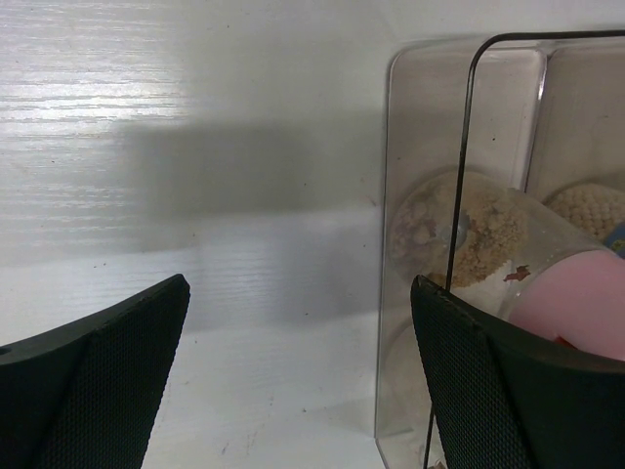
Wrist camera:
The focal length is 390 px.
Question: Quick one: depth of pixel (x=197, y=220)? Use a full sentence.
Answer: The depth of pixel (x=197, y=220) is 16.1 cm.

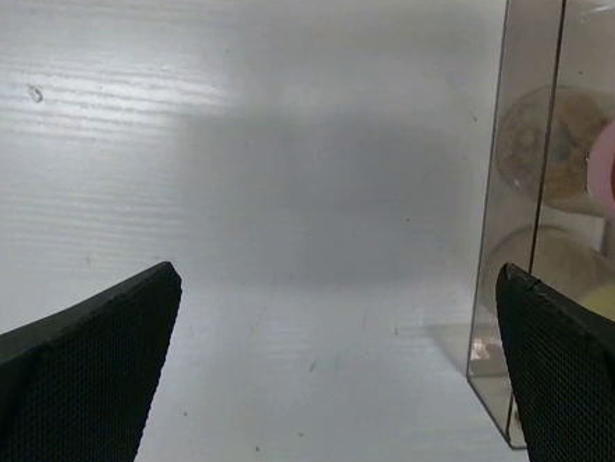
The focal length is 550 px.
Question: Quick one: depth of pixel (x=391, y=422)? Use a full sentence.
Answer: The depth of pixel (x=391, y=422) is 32.0 cm.

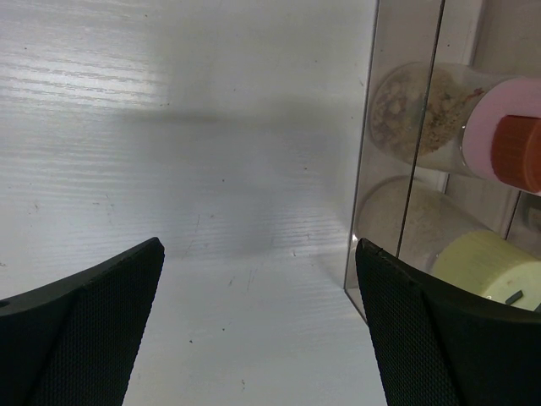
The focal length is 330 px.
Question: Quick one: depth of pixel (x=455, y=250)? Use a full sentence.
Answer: The depth of pixel (x=455, y=250) is 16.9 cm.

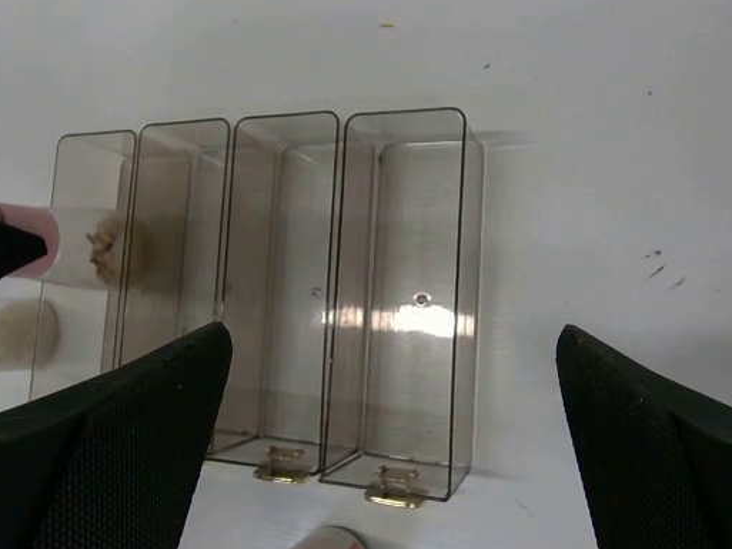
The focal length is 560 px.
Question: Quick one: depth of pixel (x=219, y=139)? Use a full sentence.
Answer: The depth of pixel (x=219, y=139) is 43.5 cm.

